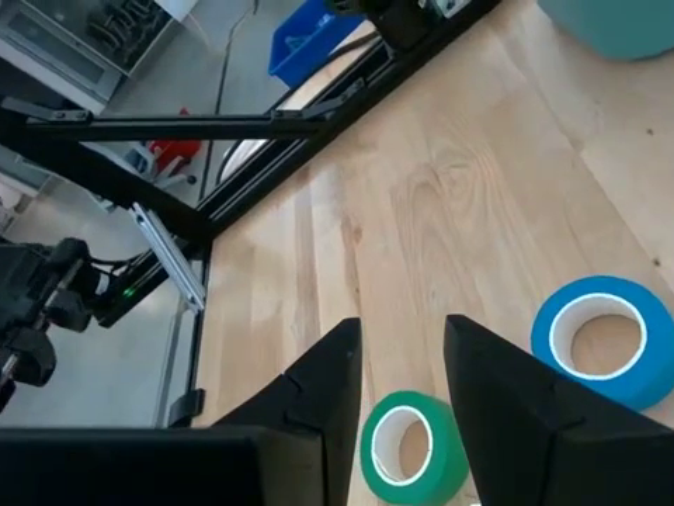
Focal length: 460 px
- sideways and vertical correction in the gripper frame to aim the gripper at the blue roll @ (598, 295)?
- Right by 106 mm, down by 39 mm
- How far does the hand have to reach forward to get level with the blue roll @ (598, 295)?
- 104 mm
